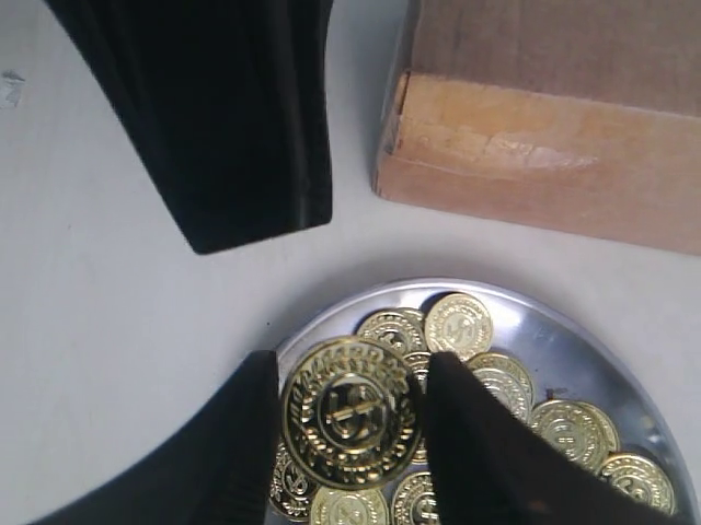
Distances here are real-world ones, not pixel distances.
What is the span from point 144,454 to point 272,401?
0.171 metres

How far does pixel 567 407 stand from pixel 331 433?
165 mm

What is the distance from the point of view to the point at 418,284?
0.262 metres

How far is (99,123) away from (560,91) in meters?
0.244

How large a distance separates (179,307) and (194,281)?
0.049ft

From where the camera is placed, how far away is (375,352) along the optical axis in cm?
12.9

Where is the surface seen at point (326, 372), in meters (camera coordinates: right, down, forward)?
(-0.005, 0.031, 0.129)

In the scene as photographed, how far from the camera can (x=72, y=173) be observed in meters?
0.295

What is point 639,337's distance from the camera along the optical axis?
0.269 m

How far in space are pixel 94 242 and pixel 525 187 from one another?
0.711 feet

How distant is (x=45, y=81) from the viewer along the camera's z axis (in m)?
0.316

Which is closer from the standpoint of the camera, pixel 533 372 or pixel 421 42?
pixel 421 42

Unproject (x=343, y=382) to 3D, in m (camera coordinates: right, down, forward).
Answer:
(-0.001, 0.033, 0.128)

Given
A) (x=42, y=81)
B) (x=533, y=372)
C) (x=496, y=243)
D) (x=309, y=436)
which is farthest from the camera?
(x=42, y=81)

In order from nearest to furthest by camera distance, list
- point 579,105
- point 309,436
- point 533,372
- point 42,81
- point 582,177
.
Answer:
1. point 309,436
2. point 579,105
3. point 582,177
4. point 533,372
5. point 42,81

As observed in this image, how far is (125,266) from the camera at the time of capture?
0.908 ft

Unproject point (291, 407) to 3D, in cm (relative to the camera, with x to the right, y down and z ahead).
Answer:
(-1.3, 3.9, 12.7)

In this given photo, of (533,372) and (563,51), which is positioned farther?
(533,372)

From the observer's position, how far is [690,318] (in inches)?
10.75

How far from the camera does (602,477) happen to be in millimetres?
236

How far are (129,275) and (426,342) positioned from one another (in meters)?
0.152

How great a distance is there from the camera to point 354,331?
261 mm
